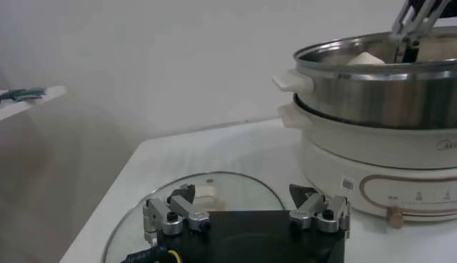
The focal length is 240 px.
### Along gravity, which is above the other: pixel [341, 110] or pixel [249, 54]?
pixel [249, 54]

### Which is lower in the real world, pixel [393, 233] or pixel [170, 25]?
pixel [393, 233]

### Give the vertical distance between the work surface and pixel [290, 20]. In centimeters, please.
26.4 centimeters

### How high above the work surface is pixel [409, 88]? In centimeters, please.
19.7 centimeters

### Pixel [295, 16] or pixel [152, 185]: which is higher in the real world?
pixel [295, 16]

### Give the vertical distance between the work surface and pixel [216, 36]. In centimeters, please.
25.4 centimeters

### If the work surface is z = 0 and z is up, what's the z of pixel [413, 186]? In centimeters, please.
7.4 centimeters

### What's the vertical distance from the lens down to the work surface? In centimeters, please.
28.6 centimeters

